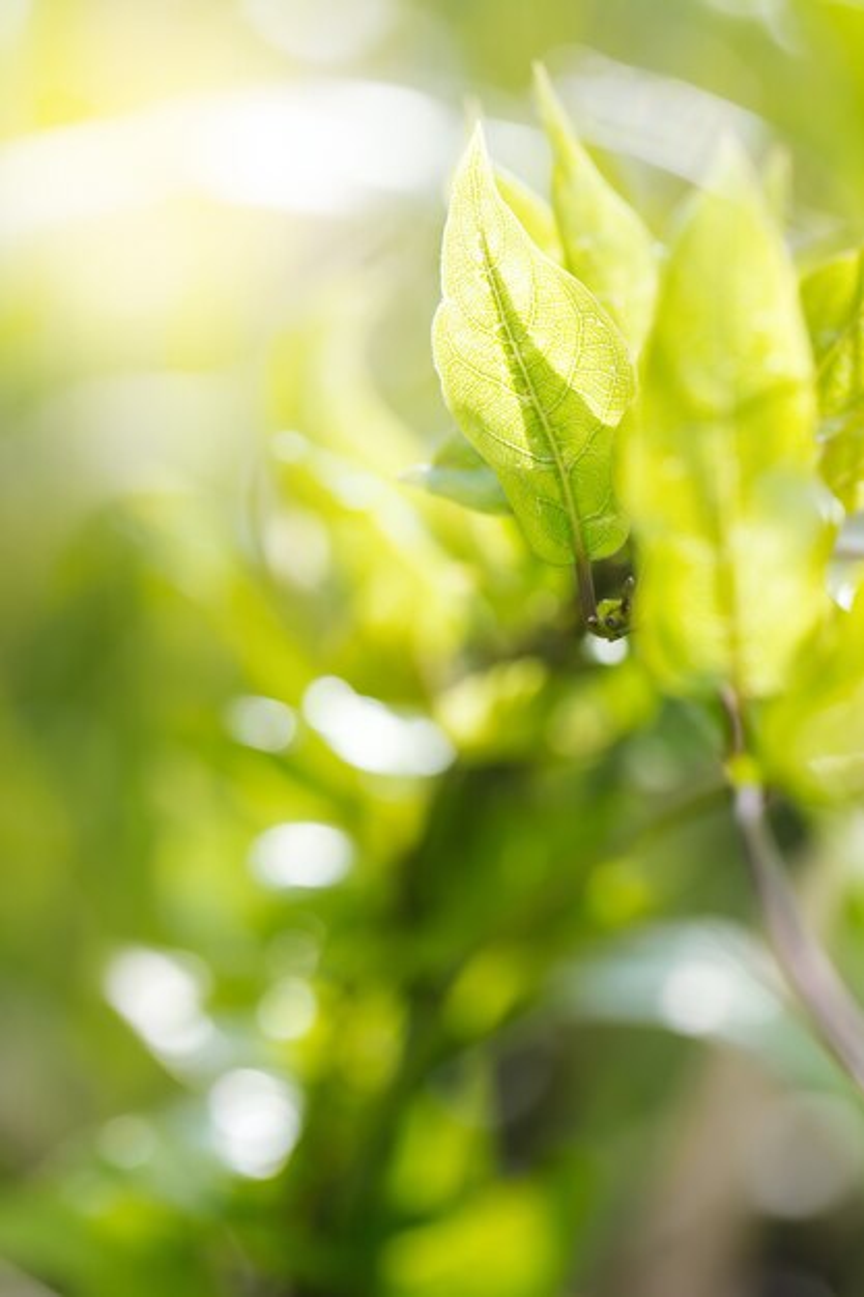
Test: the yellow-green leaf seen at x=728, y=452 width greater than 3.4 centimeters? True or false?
False

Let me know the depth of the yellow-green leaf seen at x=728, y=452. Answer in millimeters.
213

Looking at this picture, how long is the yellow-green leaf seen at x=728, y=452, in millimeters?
52

